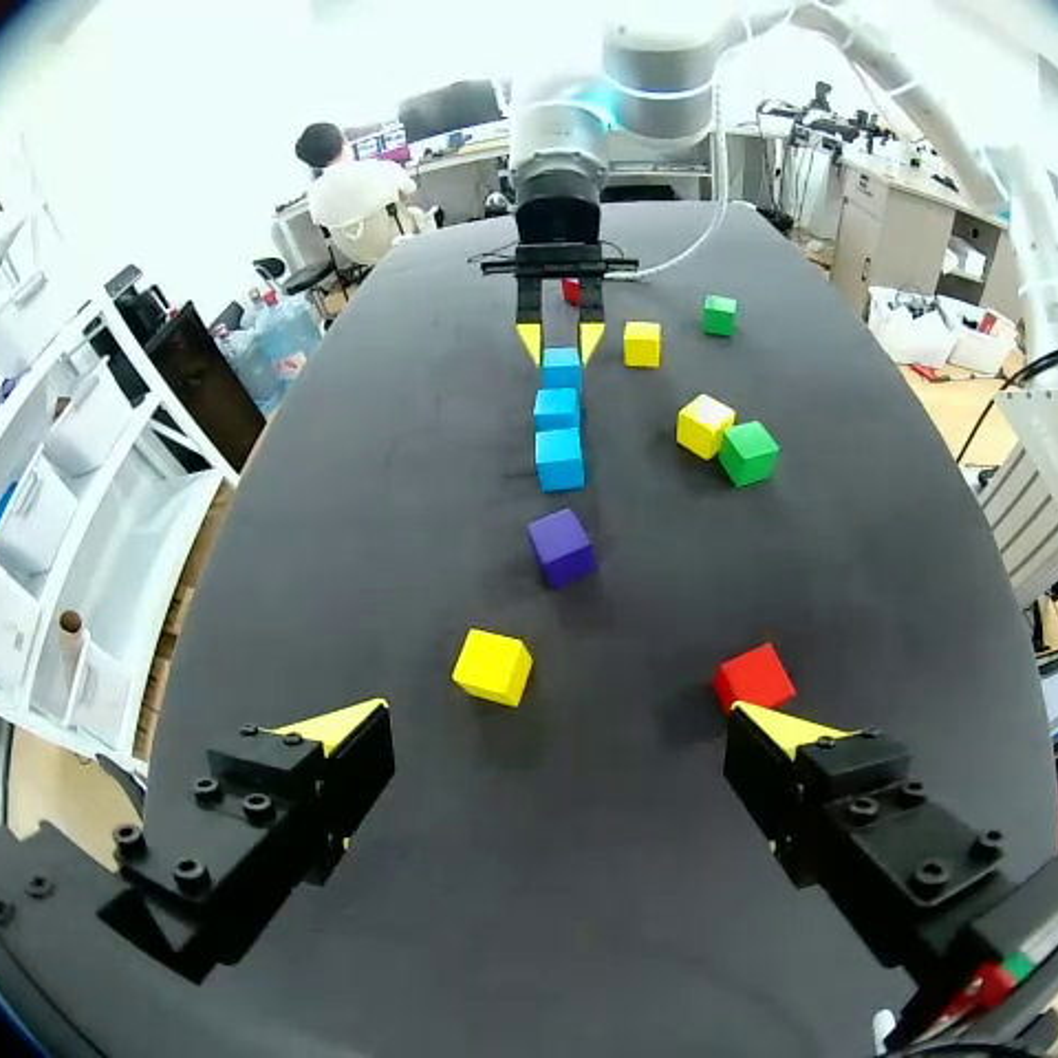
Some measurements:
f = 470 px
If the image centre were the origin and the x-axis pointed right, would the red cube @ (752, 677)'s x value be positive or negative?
Positive.
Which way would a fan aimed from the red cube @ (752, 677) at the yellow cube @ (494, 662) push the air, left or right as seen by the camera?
Left.
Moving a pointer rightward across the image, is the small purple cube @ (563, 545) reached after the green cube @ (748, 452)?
No.
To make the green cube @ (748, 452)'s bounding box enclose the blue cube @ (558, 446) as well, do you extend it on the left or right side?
Left.
